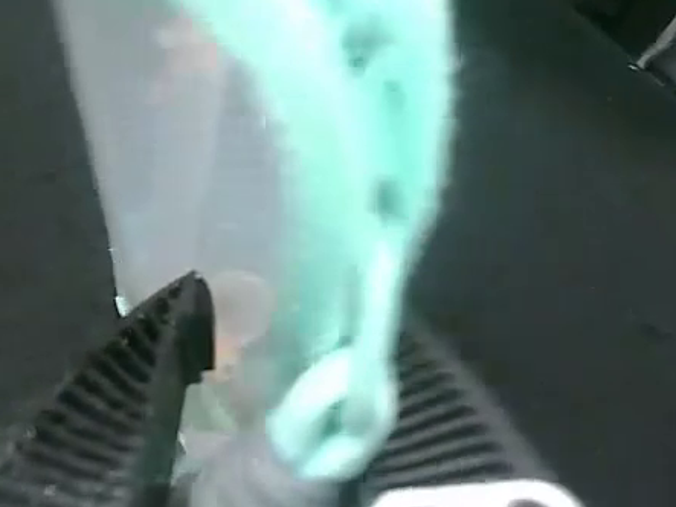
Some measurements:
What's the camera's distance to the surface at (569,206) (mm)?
Approx. 370 mm.
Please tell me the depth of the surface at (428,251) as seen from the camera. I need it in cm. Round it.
Approx. 33 cm.
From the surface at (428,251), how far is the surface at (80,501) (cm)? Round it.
Approx. 26 cm.
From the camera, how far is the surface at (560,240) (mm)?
Approx. 357 mm.
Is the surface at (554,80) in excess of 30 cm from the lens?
Yep.
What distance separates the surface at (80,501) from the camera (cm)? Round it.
Approx. 8 cm.
